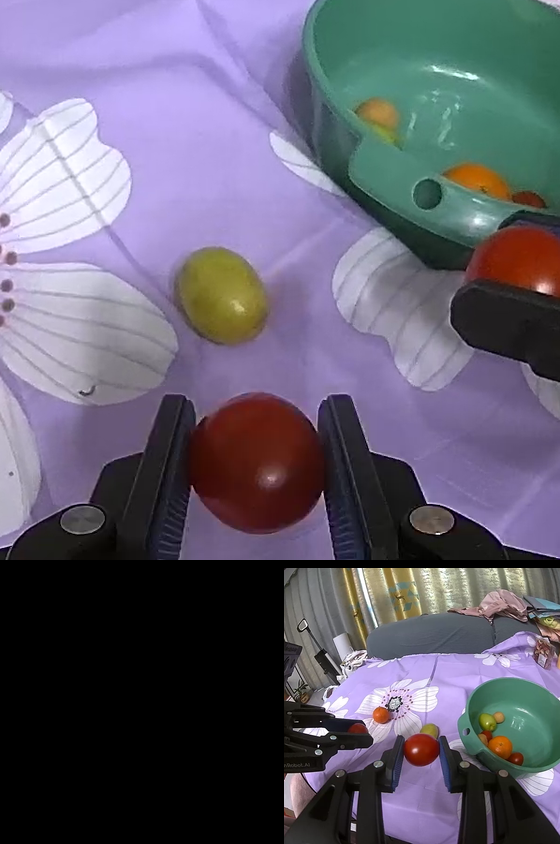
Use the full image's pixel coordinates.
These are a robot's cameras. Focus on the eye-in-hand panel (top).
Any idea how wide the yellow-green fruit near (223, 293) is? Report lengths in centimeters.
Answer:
About 4 cm
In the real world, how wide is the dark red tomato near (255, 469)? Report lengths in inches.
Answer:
About 1 in
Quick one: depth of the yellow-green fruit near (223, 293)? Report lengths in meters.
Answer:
About 0.23 m
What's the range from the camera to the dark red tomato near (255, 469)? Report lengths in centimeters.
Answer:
About 10 cm
